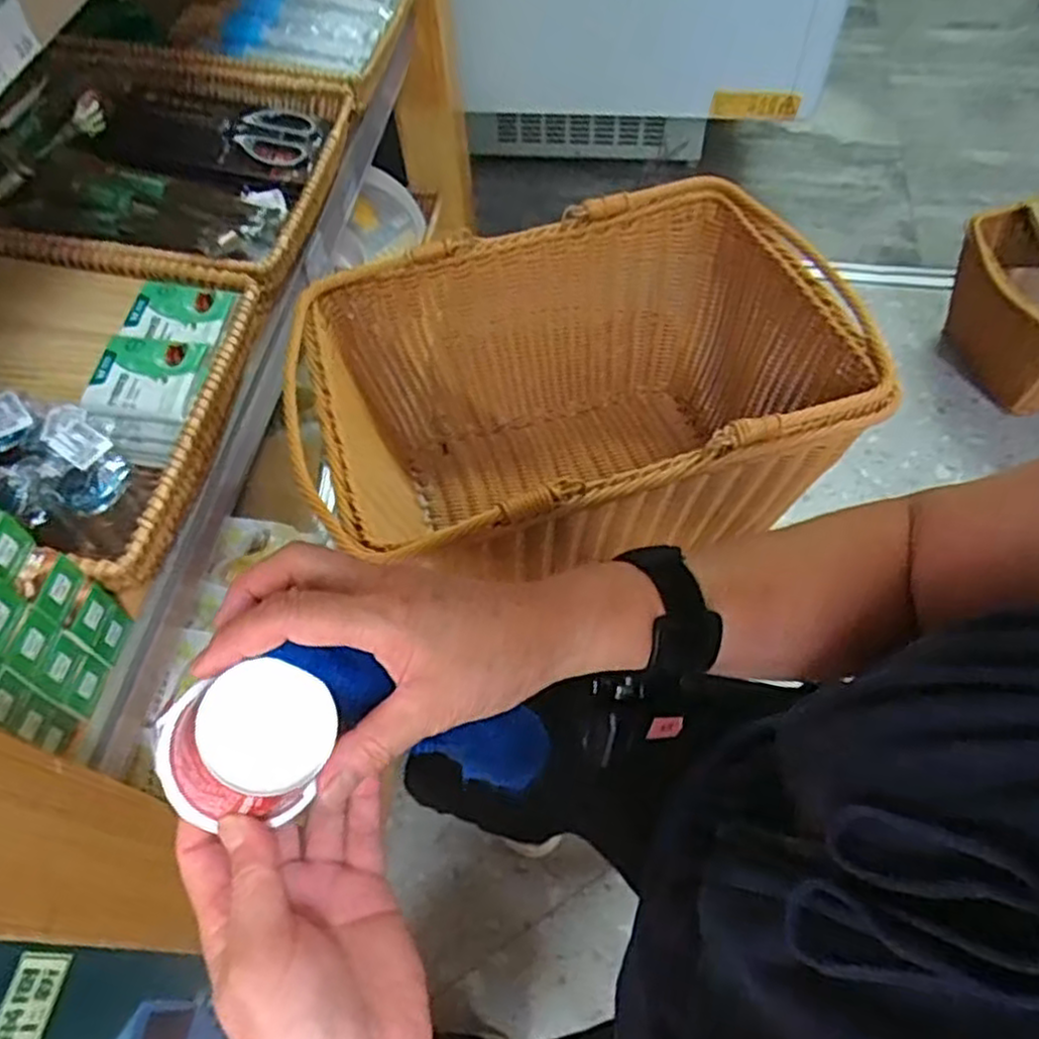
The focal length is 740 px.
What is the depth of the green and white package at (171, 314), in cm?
71.1
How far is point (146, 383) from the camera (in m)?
0.66
